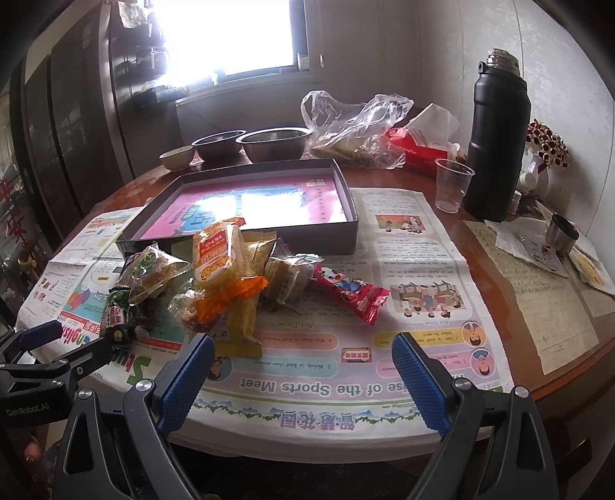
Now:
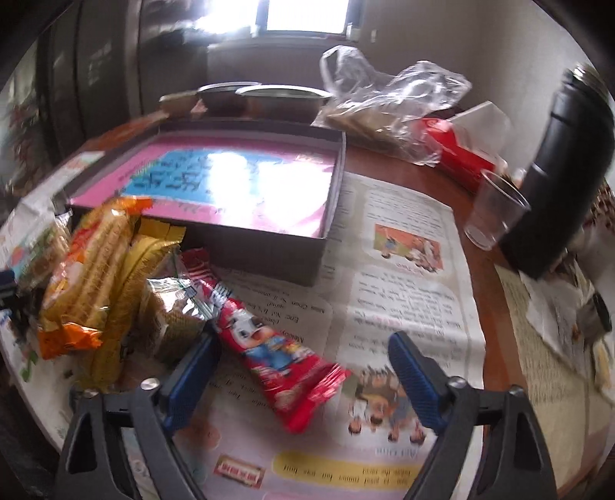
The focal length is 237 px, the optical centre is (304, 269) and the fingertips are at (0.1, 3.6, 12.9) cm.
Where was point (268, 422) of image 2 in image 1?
[357, 322]
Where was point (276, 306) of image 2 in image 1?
[339, 267]
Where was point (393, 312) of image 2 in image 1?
[404, 256]
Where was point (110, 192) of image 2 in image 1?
[171, 232]
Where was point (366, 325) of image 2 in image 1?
[391, 264]
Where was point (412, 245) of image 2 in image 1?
[402, 221]
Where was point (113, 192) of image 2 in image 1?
[174, 232]
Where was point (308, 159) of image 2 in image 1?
[314, 184]
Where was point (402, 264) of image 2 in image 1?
[400, 232]
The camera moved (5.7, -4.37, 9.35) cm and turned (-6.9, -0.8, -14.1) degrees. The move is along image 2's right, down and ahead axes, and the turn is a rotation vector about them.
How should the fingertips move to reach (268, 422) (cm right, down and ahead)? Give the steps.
In image 1: (357, 322)
Lens distortion: too large to triangulate
Depth by eye ≈ 9.7 cm
Right of the camera ≈ -1.8 cm
Down from the camera ≈ 7.5 cm
From the fingertips = (right, down, depth) - fingertips = (-1.8, 7.5, 9.7) - (0.1, 3.6, 12.9) = (-1.9, 3.9, -3.2) cm
Is that point where the fingertips would close? no
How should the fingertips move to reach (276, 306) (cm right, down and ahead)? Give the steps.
In image 1: (339, 267)
Lens distortion: small
Without the rotation = (339, 267) rotated by (6.9, 0.8, 14.1) degrees = (346, 248)
Shift in x = 346 - 276 = 70 px
Pixels from centre = 346 - 304 = 42 px
Depth = (focal length × move right - pixels from centre × move ahead) / shift = (237 × 5.7 - 42 × 9.35) / 70 = (1350.9 - 392.7) / 70 = 958.2 / 70 = 13.7 cm
Right of the camera = (x - centre x) × depth / focal length = (276 - 304) × 13.7 / 237 = -1.6 cm
Down from the camera = (y - centre y) × depth / focal length = (306 - 269) × 13.7 / 237 = 2.1 cm
From the fingertips = (right, down, depth) - fingertips = (-1.6, 2.1, 13.7) - (0.1, 3.6, 12.9) = (-1.7, -1.5, 0.8) cm
Is that point where the fingertips would close? maybe
